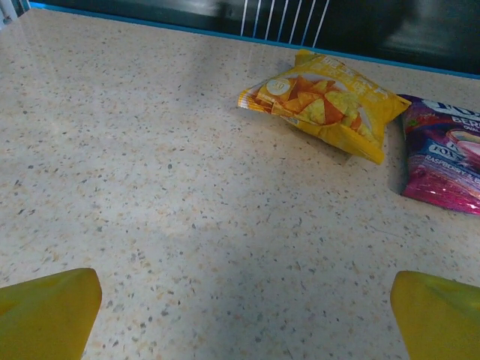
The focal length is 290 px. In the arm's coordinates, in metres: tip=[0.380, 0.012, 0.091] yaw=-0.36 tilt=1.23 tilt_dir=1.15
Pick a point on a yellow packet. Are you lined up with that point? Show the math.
Yellow packet: at (322, 105)
Spot straight below the gripper: (218, 349)
Offset right in the image ≈ 0.073 m
Offset up in the image ≈ 0.176 m
Image right, in the arm's axes = (cos(yaw), sin(yaw)) = (cos(-0.36), sin(-0.36)) = (0.936, -0.352)
Image up, in the arm's axes = (-sin(yaw), cos(yaw)) = (0.352, 0.936)
Move = offset right * image right + offset up * image up = 0.073 * (0.936, -0.352) + 0.176 * (0.352, 0.936) = (0.130, 0.139) m
Goal = tip + move = (0.380, 0.012) + (0.130, 0.139) = (0.510, 0.151) m
Length of the move = sqrt(0.130^2 + 0.139^2) = 0.190 m
Lined up (within 0.02 m)? 0.190 >= 0.02, so no
